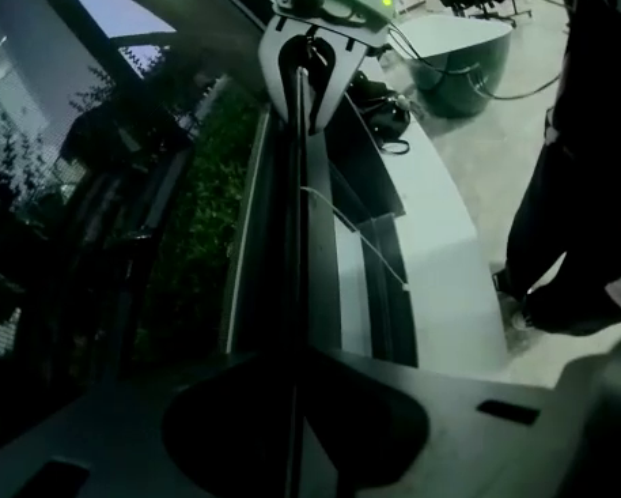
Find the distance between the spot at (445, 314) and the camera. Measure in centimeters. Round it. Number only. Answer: 65
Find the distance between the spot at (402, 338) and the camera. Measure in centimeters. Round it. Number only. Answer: 66
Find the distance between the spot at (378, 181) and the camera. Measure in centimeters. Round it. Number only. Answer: 68
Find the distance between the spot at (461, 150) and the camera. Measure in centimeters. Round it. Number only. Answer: 103
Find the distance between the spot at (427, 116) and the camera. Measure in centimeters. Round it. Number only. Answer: 120
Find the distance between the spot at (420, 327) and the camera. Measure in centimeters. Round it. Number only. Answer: 68
